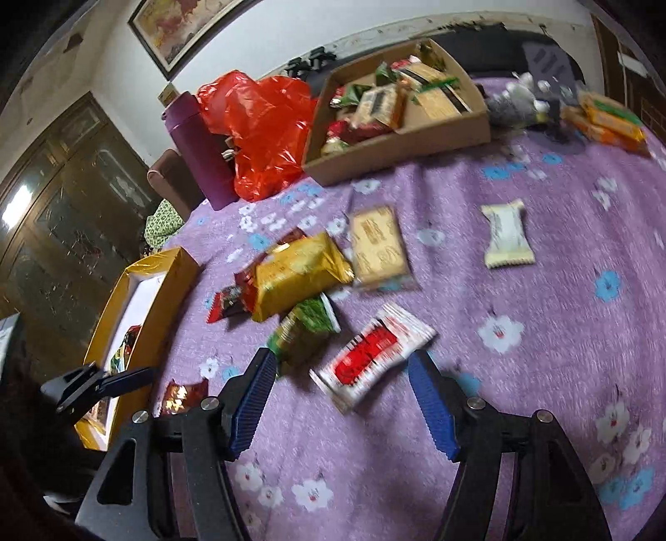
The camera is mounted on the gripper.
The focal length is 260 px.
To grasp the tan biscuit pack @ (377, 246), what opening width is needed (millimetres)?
40 millimetres
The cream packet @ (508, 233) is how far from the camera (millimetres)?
140 millimetres
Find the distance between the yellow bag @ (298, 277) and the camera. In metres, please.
0.180 metres
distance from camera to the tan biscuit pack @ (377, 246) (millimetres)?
186 millimetres
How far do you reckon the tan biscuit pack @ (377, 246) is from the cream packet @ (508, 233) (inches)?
3.8 inches
